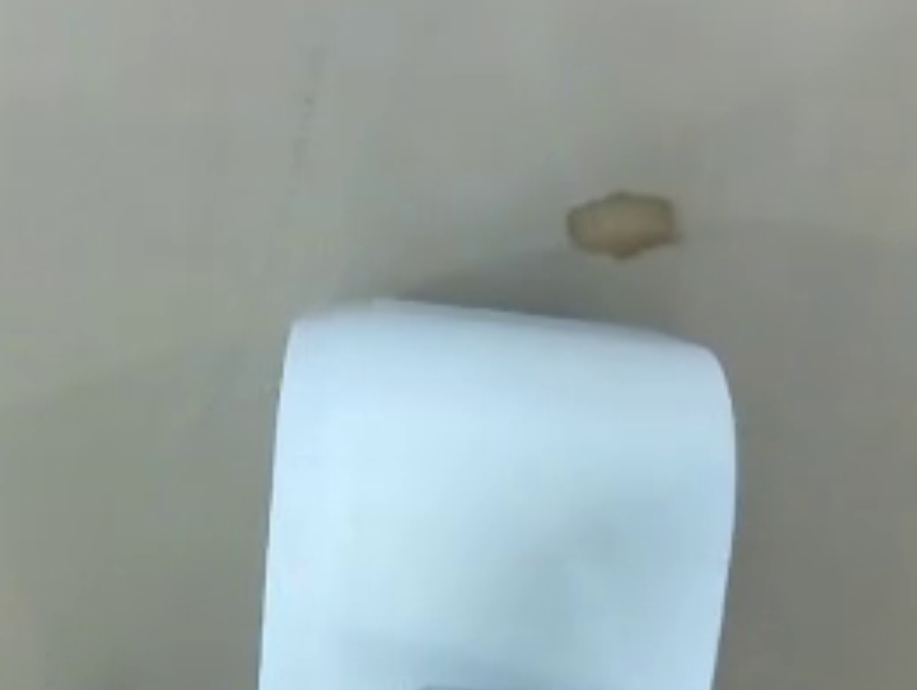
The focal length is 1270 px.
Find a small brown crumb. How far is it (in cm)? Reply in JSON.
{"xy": [614, 225], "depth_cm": 18.4}
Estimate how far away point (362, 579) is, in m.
0.123
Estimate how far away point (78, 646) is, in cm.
20.3
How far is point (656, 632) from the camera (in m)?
0.121
